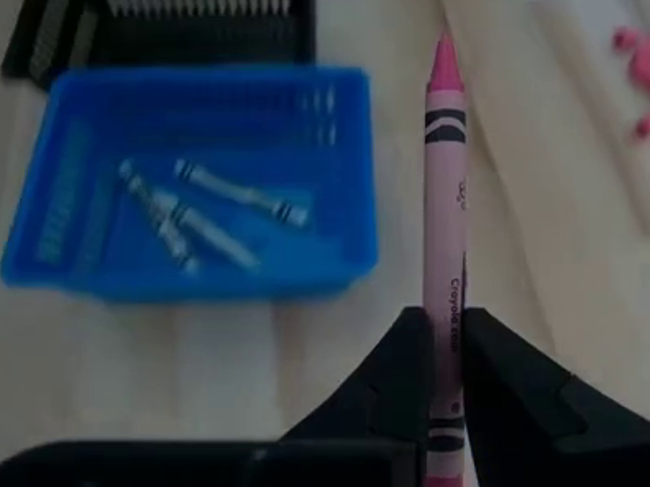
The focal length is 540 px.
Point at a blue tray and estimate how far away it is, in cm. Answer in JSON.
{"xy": [266, 123], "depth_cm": 29.2}
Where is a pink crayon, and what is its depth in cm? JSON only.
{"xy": [445, 100], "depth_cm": 10.4}
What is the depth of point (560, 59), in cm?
36.2
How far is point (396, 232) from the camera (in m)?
0.29
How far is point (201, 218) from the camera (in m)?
0.28
